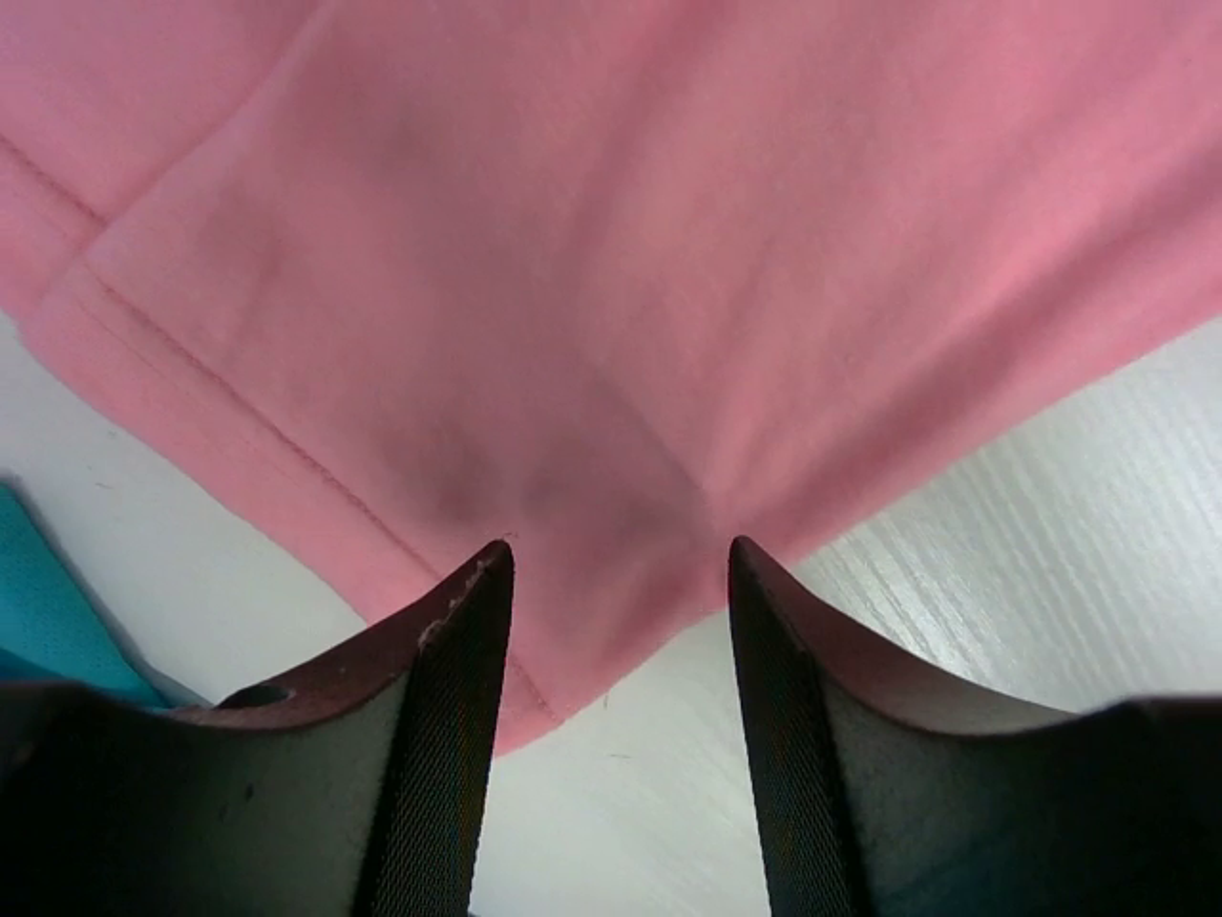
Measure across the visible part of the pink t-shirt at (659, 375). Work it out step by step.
Real size ≈ 20.6 cm
Edge pixels: (60, 375), (1098, 375)
Size in pixels = 1098 - 60 = 1038 px
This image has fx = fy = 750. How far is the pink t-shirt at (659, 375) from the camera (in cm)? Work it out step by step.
Depth = focal length × real size / size in pixels = 750 × 20.6 / 1038 = 14.9 cm
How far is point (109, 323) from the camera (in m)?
0.14
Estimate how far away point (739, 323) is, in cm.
14.0
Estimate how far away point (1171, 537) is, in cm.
16.2
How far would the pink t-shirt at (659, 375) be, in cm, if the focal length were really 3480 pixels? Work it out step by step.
Depth = focal length × real size / size in pixels = 3480 × 20.6 / 1038 = 69.1 cm
